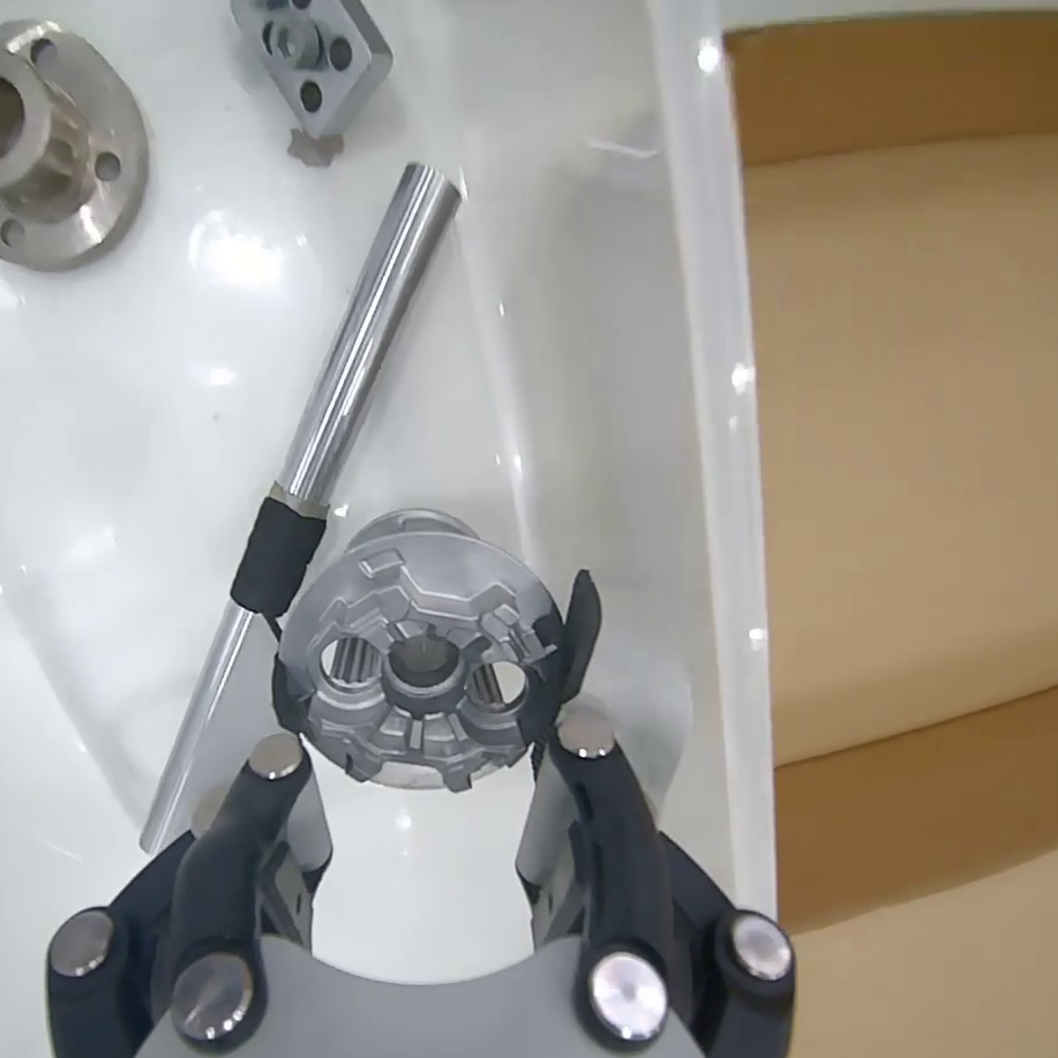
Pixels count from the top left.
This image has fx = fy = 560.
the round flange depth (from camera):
12.1 cm
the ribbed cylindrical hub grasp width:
5.4 cm
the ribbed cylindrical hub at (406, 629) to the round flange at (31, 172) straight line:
14.1 cm
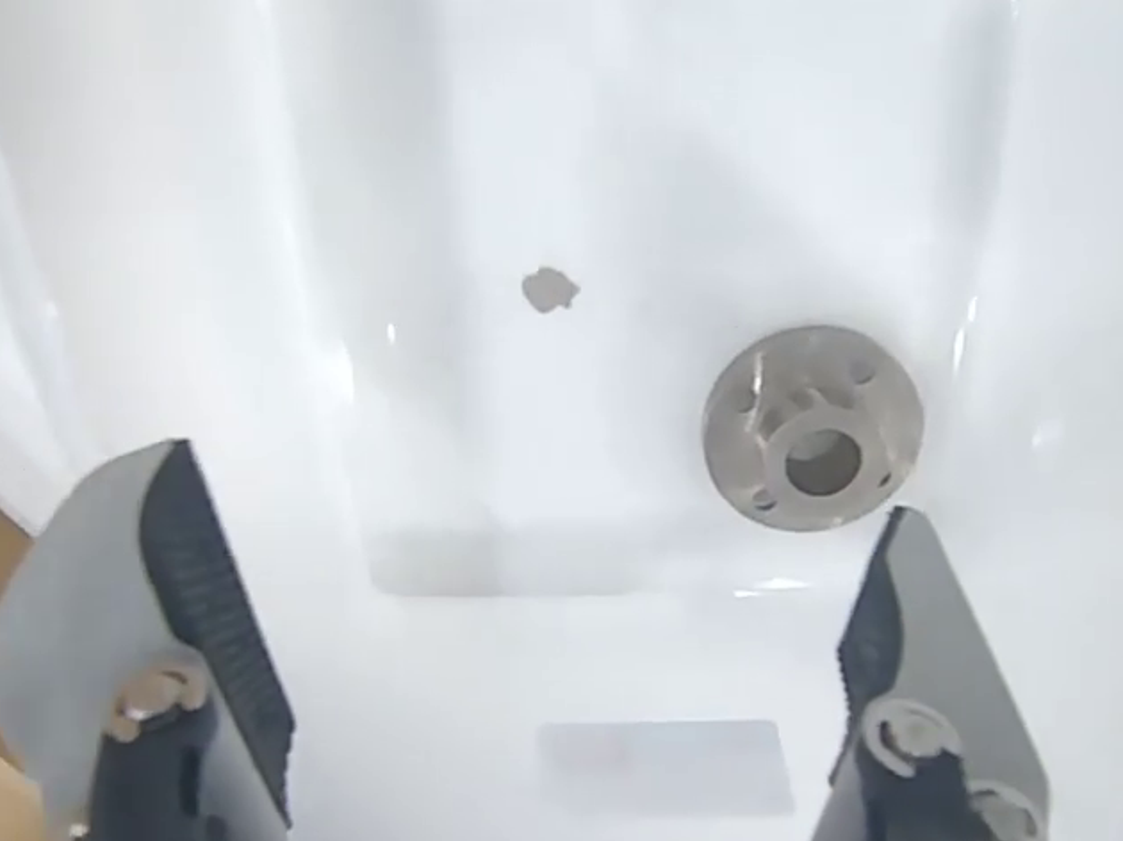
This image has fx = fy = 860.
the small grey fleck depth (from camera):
21.4 cm
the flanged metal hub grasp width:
5.3 cm
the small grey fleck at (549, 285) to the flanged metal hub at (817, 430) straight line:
7.5 cm
